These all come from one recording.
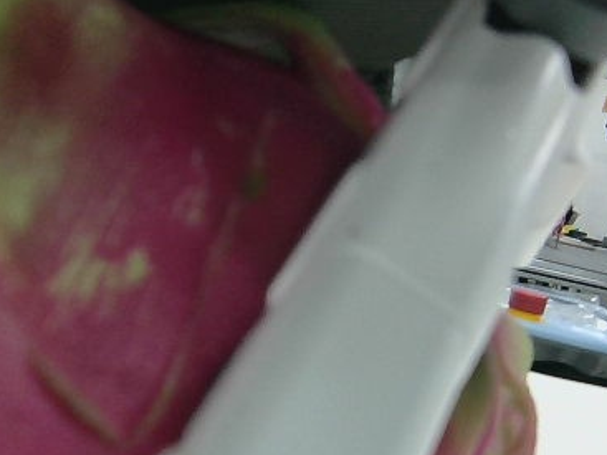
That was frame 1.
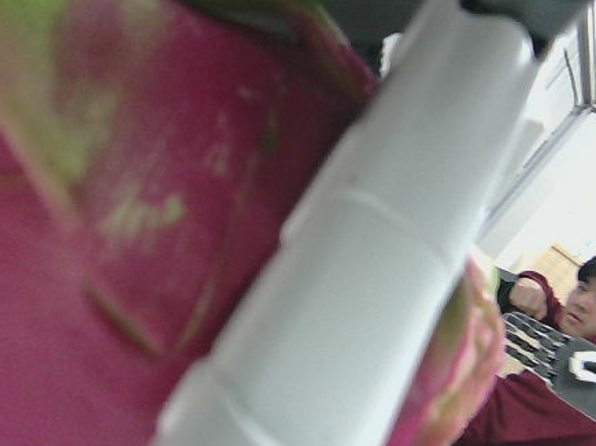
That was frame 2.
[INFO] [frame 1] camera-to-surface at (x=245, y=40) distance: 9.3 centimetres
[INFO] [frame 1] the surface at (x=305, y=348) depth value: 6.7 centimetres
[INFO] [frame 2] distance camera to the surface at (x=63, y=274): 7.6 centimetres
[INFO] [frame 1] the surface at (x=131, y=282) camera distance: 7.6 centimetres
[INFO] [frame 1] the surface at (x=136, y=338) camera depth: 7.6 centimetres
